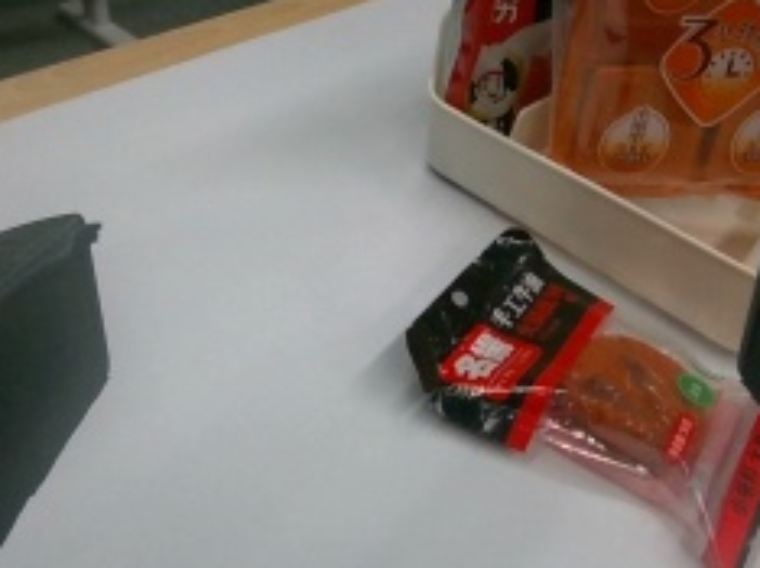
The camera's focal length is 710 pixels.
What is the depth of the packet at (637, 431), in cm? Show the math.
Physical size ≈ 15.1 cm
Edge pixels: (443, 296), (757, 515)
Apparent size = √((757 − 443)² + (515 − 296)²) = 383 px
Depth = focal length × physical size ÷ apparent size = 710 × 15.1 ÷ 383 = 28.0 cm
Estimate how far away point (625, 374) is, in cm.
29.3
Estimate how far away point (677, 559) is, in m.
0.258
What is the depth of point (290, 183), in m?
0.392
